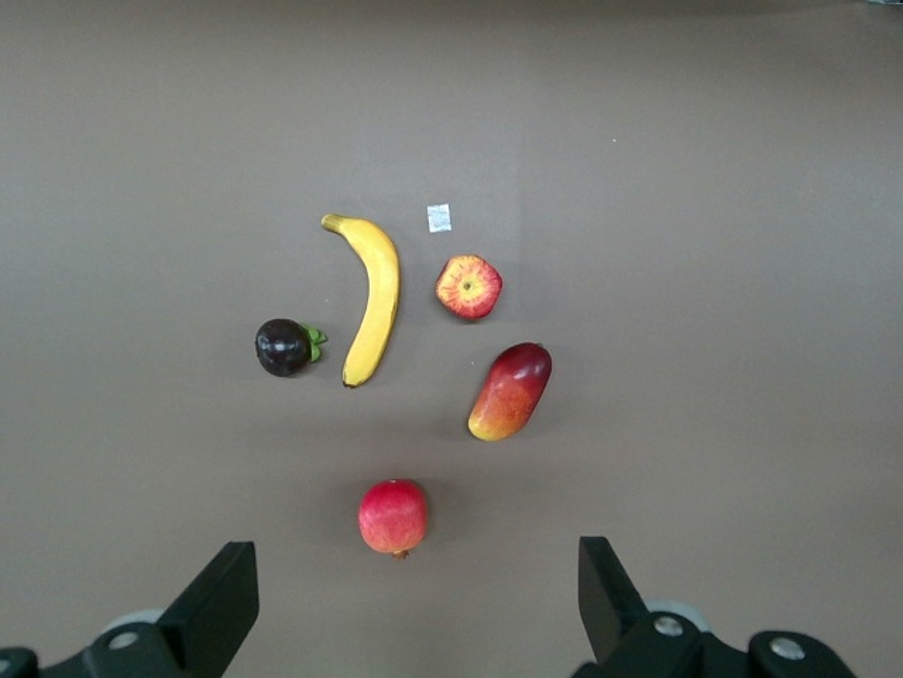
Would the gripper's fingertips be short of the yellow banana @ (374,300) after a 32 cm push forward?
A) Yes
B) No
Answer: A
Which direction, right or left, gets the dark purple mangosteen @ (284,346) over to the dark-red mango @ (508,391)?
A) left
B) right
Answer: B
Looking at the frame, which way is the dark-red mango @ (508,391) from the apple @ (469,287), up or down?
A) down
B) up
Answer: A
Which way do we move the yellow banana @ (374,300) to line it up with the gripper, right or left in the photo?
A) right
B) left
Answer: A
If the dark purple mangosteen @ (284,346) stays put, which way does the apple @ (469,287) go to reach it, right or left?
A) right
B) left
Answer: B
In the frame, are the jaws right or left of the pomegranate @ (392,516)?
A) left
B) right
Answer: B
with the dark purple mangosteen @ (284,346) as reference, is the pomegranate @ (392,516) up or down in the image
A) up
B) down
Answer: B
